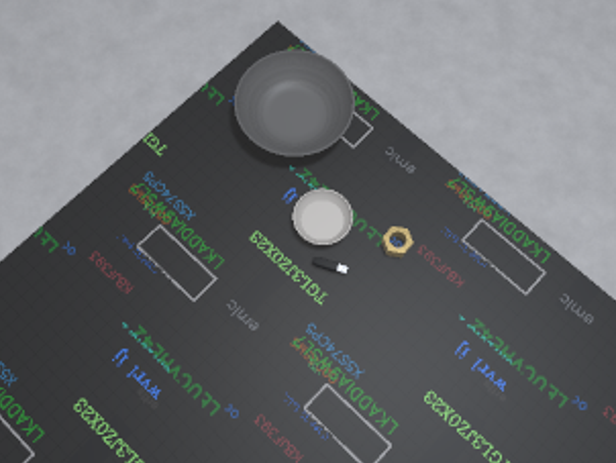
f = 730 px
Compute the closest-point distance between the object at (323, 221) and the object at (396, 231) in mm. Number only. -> 40
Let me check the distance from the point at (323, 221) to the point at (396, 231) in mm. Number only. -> 91
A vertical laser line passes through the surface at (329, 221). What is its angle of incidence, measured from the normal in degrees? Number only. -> 0
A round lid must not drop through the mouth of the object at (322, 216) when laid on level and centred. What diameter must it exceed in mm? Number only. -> 70
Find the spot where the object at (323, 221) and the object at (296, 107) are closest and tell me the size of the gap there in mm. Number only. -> 43
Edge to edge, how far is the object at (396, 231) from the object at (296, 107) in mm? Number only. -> 125
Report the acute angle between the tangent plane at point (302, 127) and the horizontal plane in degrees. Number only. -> 1
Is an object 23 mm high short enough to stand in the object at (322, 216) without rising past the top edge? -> No.
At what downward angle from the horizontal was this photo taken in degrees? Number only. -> 70
